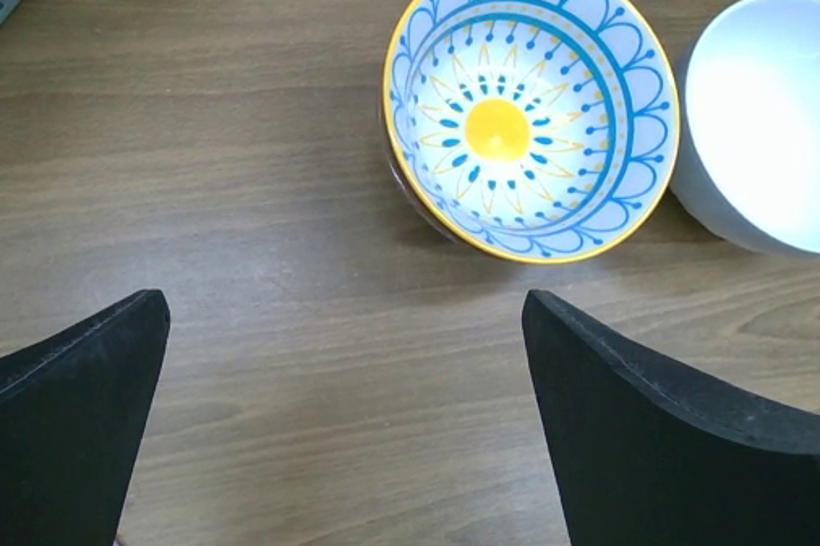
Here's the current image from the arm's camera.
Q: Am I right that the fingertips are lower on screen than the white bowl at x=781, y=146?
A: yes
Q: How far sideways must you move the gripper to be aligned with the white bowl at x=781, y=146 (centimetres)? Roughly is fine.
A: 21 centimetres right
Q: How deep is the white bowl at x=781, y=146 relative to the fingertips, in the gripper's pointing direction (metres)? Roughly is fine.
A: 0.14 metres
